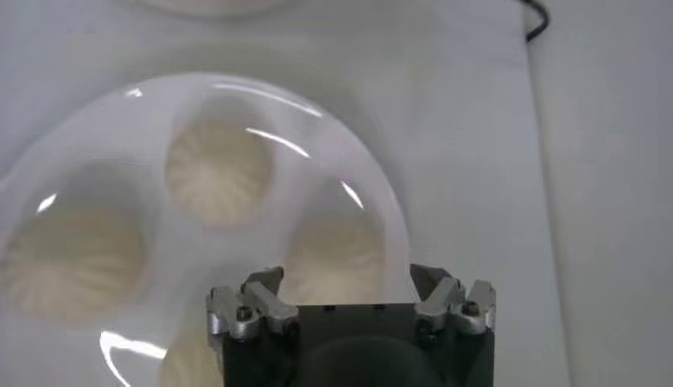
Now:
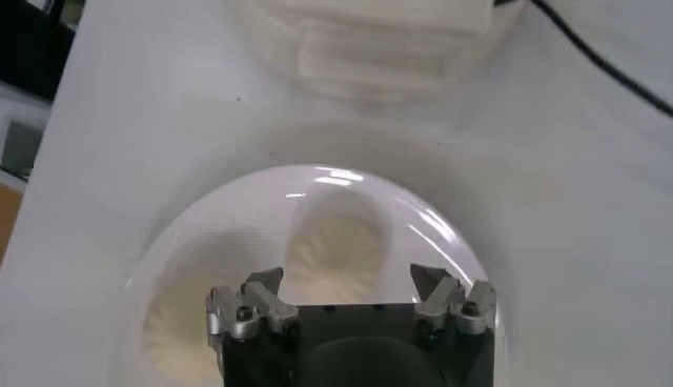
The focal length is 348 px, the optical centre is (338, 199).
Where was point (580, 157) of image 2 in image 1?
[438, 45]
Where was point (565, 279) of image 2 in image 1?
[446, 152]
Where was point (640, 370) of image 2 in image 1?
[522, 217]
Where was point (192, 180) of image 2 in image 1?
[49, 118]
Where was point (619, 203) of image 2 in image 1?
[478, 80]
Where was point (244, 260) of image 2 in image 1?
[123, 187]
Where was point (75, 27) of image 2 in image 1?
out of view
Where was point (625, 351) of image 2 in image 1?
[507, 204]
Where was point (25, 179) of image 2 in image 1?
out of view
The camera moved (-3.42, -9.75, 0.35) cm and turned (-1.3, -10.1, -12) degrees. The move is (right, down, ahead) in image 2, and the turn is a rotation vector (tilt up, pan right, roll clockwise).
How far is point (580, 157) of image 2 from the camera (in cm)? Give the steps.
In image 1: (438, 45)
Lens distortion: small
Corrected for the turn = (438, 45) rotated by (1.3, 10.1, 12) degrees = (544, 56)
Parallax in y = 56 - 157 = -101 px
Pixels from centre = 56 - 199 = -143 px
Depth = (focal length * move down - pixels from centre * move ahead) / parallax = (348 * (-9.75) - (-143) * 0.35) / (-101) = (-3393 - (-50.05)) / (-101) = -3342.95 / (-101) = 33.1 cm
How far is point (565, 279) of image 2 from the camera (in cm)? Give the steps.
In image 1: (446, 152)
Lens distortion: small
Corrected for the turn = (446, 152) rotated by (1.3, 10.1, 12) degrees = (527, 172)
Parallax in y = 172 - 279 = -107 px
Pixels from centre = 172 - 199 = -27 px
Depth = (focal length * move down - pixels from centre * move ahead) / parallax = (348 * (-9.75) - (-27) * 0.35) / (-107) = (-3393 - (-9.45)) / (-107) = -3383.55 / (-107) = 31.6 cm
